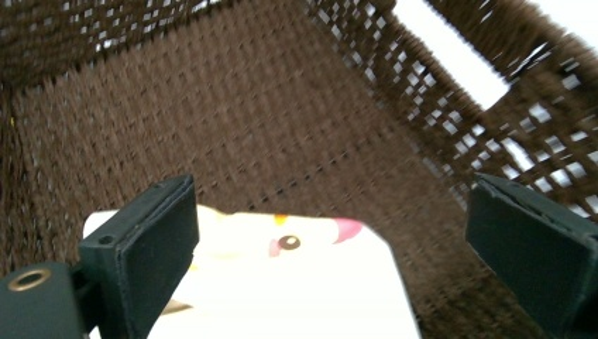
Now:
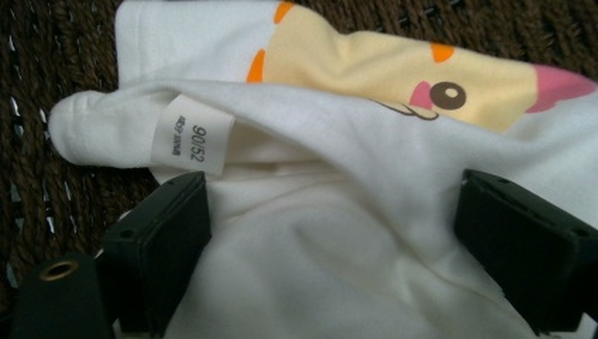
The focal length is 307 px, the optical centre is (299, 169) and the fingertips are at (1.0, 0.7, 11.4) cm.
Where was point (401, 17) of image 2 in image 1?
[262, 196]
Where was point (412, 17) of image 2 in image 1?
[268, 195]
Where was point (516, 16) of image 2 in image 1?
[327, 186]
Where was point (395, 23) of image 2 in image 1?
[259, 201]
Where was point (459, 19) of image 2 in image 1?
[295, 192]
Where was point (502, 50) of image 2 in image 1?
[323, 207]
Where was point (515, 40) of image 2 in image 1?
[328, 200]
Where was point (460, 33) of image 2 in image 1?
[297, 201]
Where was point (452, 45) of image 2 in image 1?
[286, 213]
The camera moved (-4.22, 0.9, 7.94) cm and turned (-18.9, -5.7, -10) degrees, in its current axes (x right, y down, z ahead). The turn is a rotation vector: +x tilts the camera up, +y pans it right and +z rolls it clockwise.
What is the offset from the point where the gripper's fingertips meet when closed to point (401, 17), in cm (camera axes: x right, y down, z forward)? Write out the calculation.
Same point in image 1: (262, 196)
Lens distortion: small
Corrected for the turn = (262, 196) rotated by (18.9, 5.7, 10) degrees = (297, 89)
Parallax in x = 297 - 401 = -104 px
Pixels from centre = 297 - 299 = -2 px
Depth = (focal length × move right - pixels from centre × move ahead) / parallax = (307 × (-4.22) - (-2) × 7.94) / (-104) = (-1295.54 - (-15.88)) / (-104) = -1279.66 / (-104) = 12.3 cm
Right of the camera = (x - centre x) × depth / focal length = (401 - 299) × 12.3 / 307 = 4.1 cm
Down from the camera = (y - centre y) × depth / focal length = (17 - 169) × 12.3 / 307 = -6.1 cm
From the fingertips = (right, down, depth) - fingertips = (4.1, -6.1, 12.3) - (1.0, 0.7, 11.4) = (3.1, -6.8, 0.9) cm
Between the fingers? no
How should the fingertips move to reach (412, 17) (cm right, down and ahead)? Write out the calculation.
Same point in image 1: (268, 195)
Lens distortion: small
Corrected for the turn = (268, 195) rotated by (18.9, 5.7, 10) degrees = (303, 89)
Parallax in x = 303 - 412 = -109 px
Pixels from centre = 303 - 299 = 4 px
Depth = (focal length × move right - pixels from centre × move ahead) / parallax = (307 × (-4.22) - 4 × 7.94) / (-109) = (-1295.54 - 31.76) / (-109) = -1327.3 / (-109) = 12.2 cm
Right of the camera = (x - centre x) × depth / focal length = (412 - 299) × 12.2 / 307 = 4.5 cm
Down from the camera = (y - centre y) × depth / focal length = (17 - 169) × 12.2 / 307 = -6.0 cm
From the fingertips = (right, down, depth) - fingertips = (4.5, -6.0, 12.2) - (1.0, 0.7, 11.4) = (3.5, -6.7, 0.8) cm
Between the fingers? no
